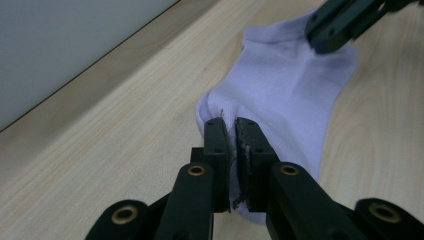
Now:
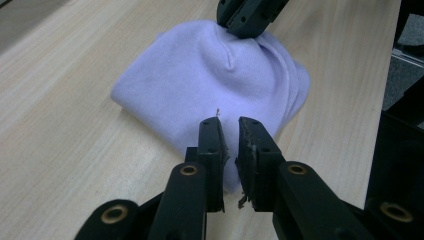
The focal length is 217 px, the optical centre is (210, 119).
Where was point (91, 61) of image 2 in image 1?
[189, 98]
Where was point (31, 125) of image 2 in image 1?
[143, 151]
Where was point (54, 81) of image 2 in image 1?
[160, 113]
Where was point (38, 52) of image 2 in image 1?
[146, 87]
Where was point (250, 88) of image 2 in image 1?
moved
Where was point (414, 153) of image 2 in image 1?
out of view
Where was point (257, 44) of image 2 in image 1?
moved
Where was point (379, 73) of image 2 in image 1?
out of view
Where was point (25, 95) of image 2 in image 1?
[137, 123]
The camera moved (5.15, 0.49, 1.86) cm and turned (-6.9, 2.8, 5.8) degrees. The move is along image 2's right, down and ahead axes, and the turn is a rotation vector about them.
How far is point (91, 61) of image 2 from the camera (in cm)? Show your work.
Same point in image 1: (189, 98)
Lens distortion: small
Corrected for the turn = (189, 98) rotated by (6.9, -2.8, -5.8) degrees = (174, 74)
Parallax in x = 174 - 91 = 83 px
Pixels from centre = 174 - 210 = -36 px
Depth = (focal length * move right - pixels from centre * move ahead) / parallax = (217 * 5.15 - (-36) * 1.86) / 83 = (1117.55 - (-66.96)) / 83 = 1184.51 / 83 = 14.3 cm
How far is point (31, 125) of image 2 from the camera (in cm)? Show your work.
Same point in image 1: (143, 151)
Lens distortion: small
Corrected for the turn = (143, 151) rotated by (6.9, -2.8, -5.8) degrees = (134, 132)
Parallax in x = 134 - 31 = 103 px
Pixels from centre = 134 - 210 = -76 px
Depth = (focal length * move right - pixels from centre * move ahead) / parallax = (217 * 5.15 - (-76) * 1.86) / 103 = (1117.55 - (-141.36)) / 103 = 1258.91 / 103 = 12.2 cm
